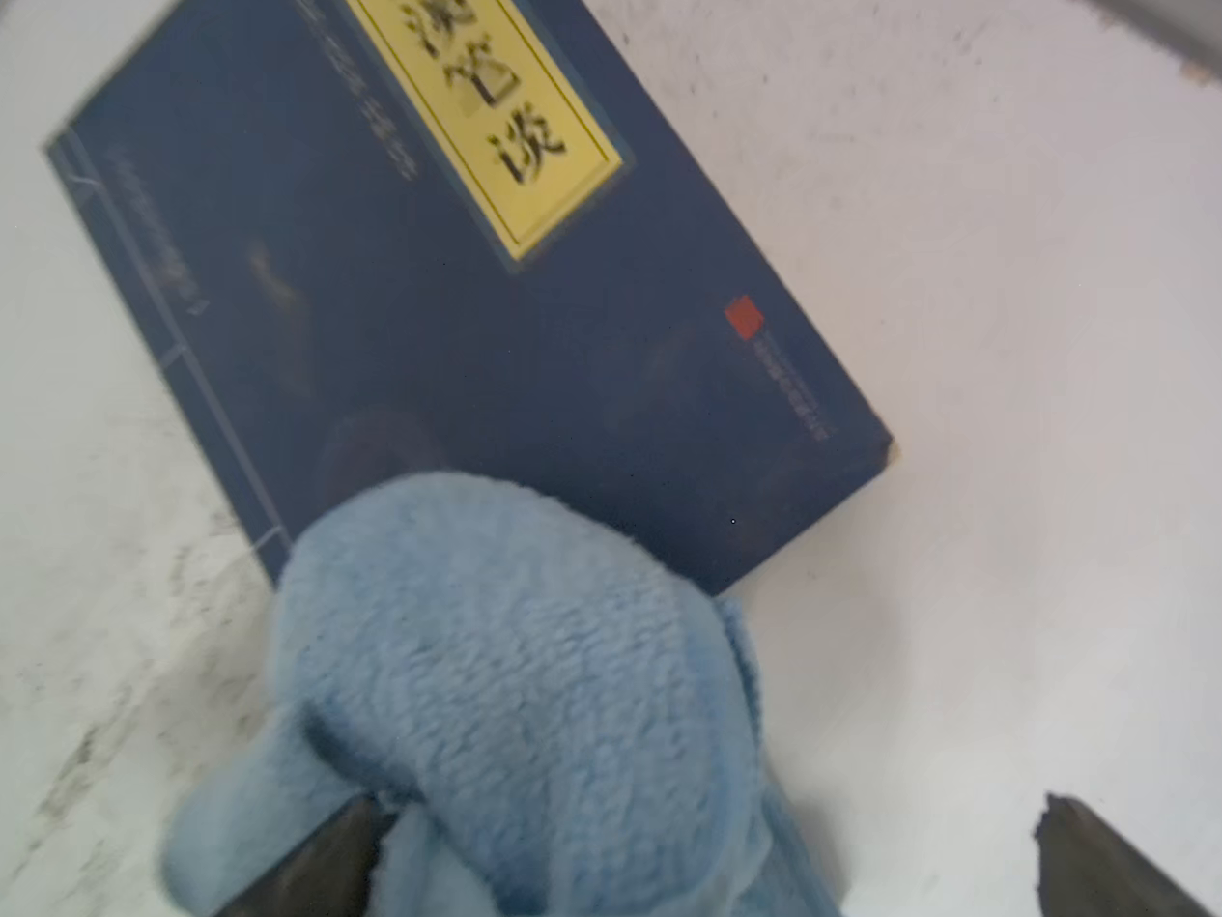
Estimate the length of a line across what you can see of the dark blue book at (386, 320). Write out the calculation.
True size ~ 12.9 cm
Edges: (204, 451), (667, 121)
Size in pixels = sqrt((667 - 204)**2 + (451 - 121)**2) = 569 px
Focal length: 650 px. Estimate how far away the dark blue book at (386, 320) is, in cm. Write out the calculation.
Depth = focal length * true size / size in pixels = 650 * 12.9 / 569 = 14.7 cm
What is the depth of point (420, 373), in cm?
14.4
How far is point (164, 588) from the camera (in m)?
0.17
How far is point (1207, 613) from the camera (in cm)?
12.3
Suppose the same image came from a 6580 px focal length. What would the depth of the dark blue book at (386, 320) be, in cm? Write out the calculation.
Depth = focal length * true size / size in pixels = 6580 * 12.9 / 569 = 149.2 cm
